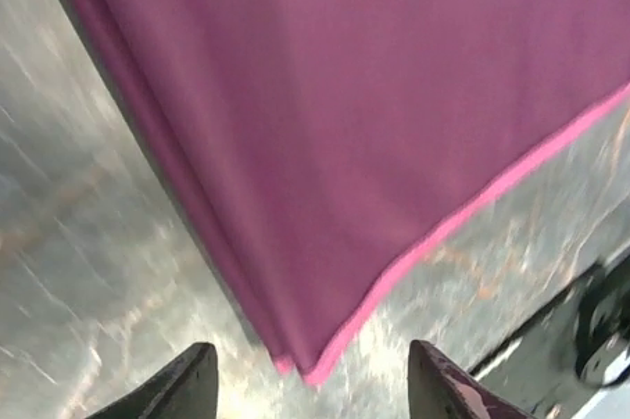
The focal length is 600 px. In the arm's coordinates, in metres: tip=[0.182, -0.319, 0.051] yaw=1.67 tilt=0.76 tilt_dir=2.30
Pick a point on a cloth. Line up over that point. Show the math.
Cloth: pixel (354, 82)
Going straight down, the gripper lands at: (227, 294)
Gap right in the image ≈ 0.046 m
Gap up in the image ≈ 0.056 m
Image right, in the arm's axes = (cos(yaw), sin(yaw)) = (cos(1.67), sin(1.67)) = (-0.099, 0.995)
Image up, in the arm's axes = (-sin(yaw), cos(yaw)) = (-0.995, -0.099)
Move = gap right × image right + gap up × image up = 0.046 × (-0.099, 0.995) + 0.056 × (-0.995, -0.099) = (-0.060, 0.040) m
Target = tip + move = (0.182, -0.319) + (-0.060, 0.040) = (0.122, -0.279) m
Distance to move = √((-0.060)² + 0.040²) = 0.072 m
Lined up to begin with (within 0.02 m)? 0.072 ≥ 0.02, so no
